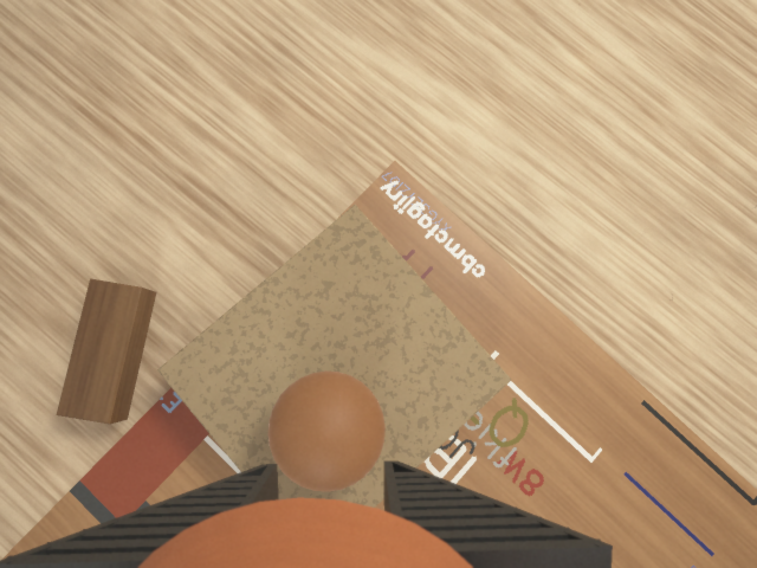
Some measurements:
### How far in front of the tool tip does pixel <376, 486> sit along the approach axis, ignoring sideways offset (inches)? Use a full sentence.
The remaining forward travel before the fingers are even with pixel <376, 486> is 4.4 inches.

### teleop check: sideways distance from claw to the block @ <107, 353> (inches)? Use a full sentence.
The off-center distance of the block @ <107, 353> from the gripper centerline is 5.0 inches to the left.

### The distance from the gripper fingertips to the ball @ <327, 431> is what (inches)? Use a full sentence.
Measured at the fingertips, my distance to the ball @ <327, 431> is 2.8 inches.

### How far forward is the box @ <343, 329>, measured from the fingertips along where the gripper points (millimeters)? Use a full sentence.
The axial distance from the jaws to the box @ <343, 329> is 133 millimeters.

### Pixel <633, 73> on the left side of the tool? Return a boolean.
false

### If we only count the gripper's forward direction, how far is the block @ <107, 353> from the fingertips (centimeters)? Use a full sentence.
Measured along the approach axis, the fingertips are short of the block @ <107, 353> by 14.1 centimeters.

